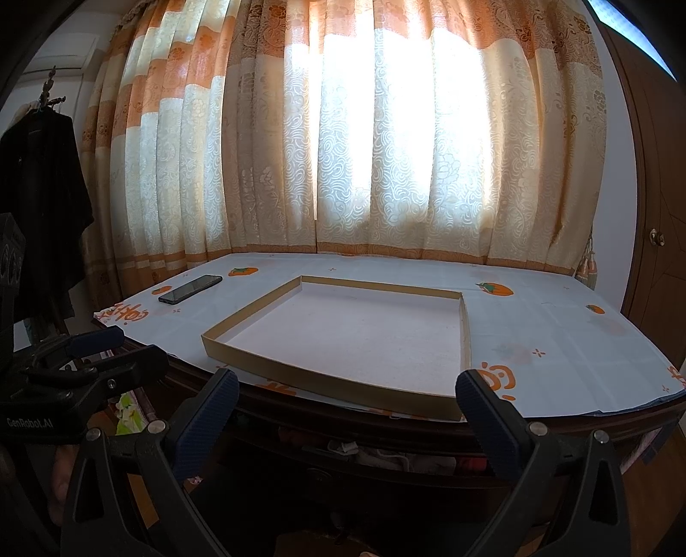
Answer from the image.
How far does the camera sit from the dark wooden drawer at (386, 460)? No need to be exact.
226 mm
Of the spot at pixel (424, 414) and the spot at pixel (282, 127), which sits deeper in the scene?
the spot at pixel (282, 127)
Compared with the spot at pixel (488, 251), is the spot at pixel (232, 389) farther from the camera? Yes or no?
no
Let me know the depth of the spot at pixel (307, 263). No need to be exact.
667 mm
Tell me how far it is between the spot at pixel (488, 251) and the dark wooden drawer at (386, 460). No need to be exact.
616 mm
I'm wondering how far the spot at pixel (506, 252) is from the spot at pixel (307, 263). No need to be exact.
536 mm
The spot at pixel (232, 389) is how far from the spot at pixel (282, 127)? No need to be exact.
737 mm
